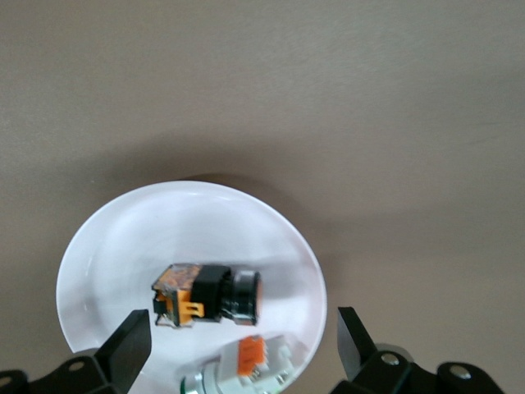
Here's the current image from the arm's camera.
(1) If only the right half of the picture were blacked out, would the plate seen at (107, 254) be mostly blacked out too?
Options: no | yes
Solution: no
(2) If you pull the plate seen at (107, 254) toward the centre of the photo, on which side of it are you, left or right?
Options: right | left
Solution: right
